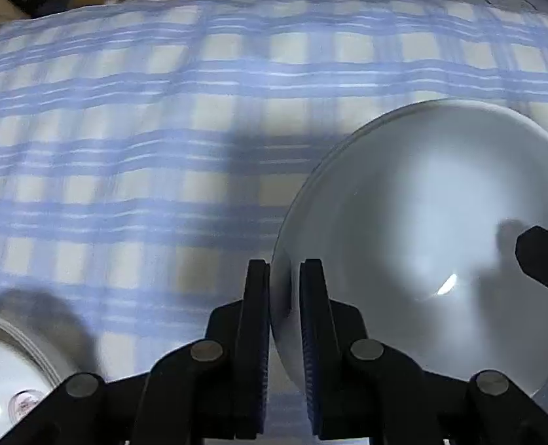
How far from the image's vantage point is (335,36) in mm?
280

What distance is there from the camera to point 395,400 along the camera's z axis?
66 millimetres

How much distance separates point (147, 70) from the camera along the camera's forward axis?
0.958 ft

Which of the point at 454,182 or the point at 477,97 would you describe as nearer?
the point at 454,182

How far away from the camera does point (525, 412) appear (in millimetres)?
58

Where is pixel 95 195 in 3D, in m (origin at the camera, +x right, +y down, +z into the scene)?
(-0.126, -0.016, 0.267)

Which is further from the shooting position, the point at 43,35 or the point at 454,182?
the point at 43,35

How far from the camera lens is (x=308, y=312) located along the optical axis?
97mm

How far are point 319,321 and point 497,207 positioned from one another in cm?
9.1

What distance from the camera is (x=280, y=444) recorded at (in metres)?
0.214

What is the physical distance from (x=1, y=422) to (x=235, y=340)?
0.894 feet

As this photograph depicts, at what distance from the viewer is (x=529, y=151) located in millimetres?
115

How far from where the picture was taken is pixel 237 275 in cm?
24.2

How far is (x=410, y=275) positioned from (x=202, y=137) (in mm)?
171

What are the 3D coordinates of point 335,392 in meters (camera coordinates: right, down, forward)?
(0.012, 0.034, 0.074)

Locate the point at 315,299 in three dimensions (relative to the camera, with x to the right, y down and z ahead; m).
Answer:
(0.010, 0.019, 0.100)

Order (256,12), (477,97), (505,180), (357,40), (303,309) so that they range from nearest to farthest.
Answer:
(303,309) < (505,180) < (477,97) < (357,40) < (256,12)

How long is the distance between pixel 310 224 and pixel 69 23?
368 millimetres

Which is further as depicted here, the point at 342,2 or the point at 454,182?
the point at 342,2

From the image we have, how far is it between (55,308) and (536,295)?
0.914 feet

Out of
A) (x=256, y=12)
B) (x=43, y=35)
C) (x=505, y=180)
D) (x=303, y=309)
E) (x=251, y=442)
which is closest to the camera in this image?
(x=303, y=309)

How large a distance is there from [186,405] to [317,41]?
0.909 ft

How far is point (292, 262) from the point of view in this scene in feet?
0.398
